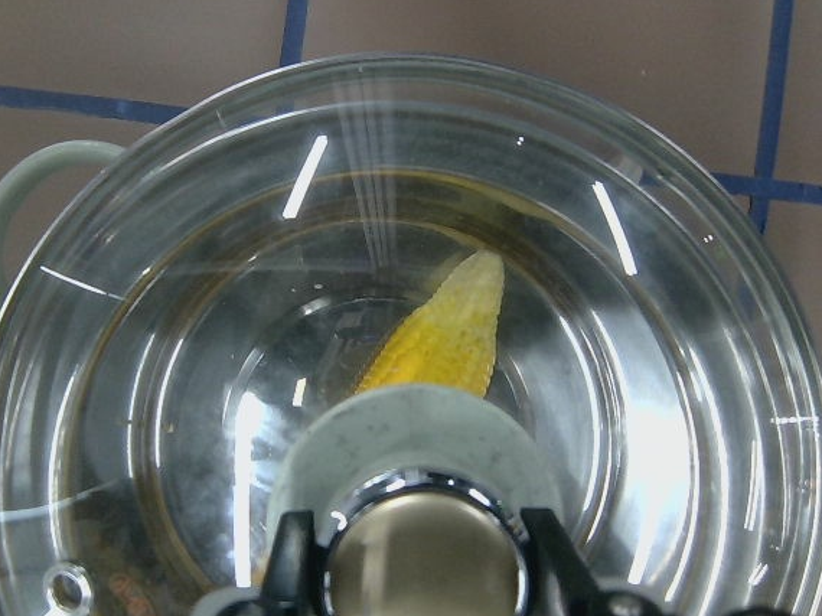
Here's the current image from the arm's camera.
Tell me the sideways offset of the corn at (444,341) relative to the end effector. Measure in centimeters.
right: 1.6 cm
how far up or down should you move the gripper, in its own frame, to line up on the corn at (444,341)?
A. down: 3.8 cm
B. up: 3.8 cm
B
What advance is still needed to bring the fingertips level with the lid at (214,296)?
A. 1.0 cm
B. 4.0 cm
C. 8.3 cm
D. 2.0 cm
C
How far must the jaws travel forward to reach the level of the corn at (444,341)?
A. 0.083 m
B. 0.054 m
A
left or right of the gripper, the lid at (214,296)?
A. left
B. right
A
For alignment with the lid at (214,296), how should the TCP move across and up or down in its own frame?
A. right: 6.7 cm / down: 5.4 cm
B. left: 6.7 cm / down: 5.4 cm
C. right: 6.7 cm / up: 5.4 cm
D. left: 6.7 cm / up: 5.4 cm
D
